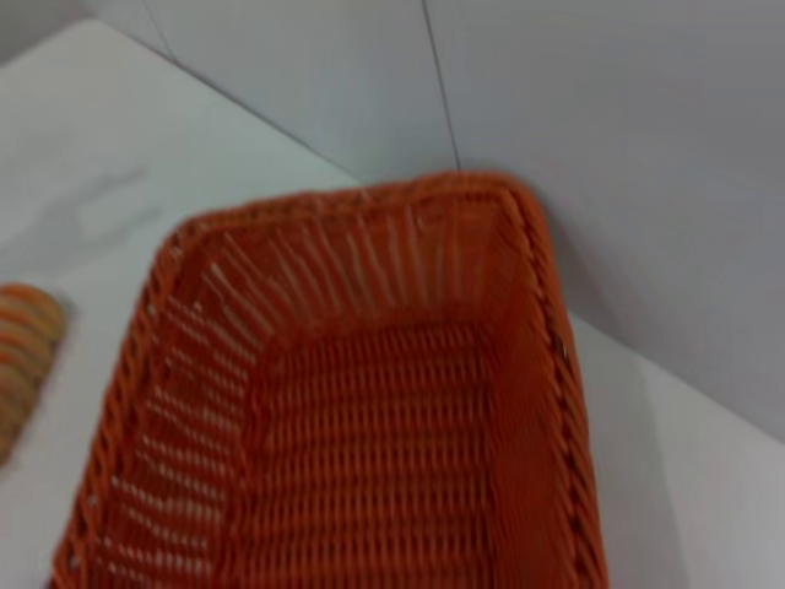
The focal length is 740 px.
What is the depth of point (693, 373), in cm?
38.0
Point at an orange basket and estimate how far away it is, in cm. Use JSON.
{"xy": [345, 405], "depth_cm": 42.2}
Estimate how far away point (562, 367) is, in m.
0.311
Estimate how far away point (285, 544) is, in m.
0.378
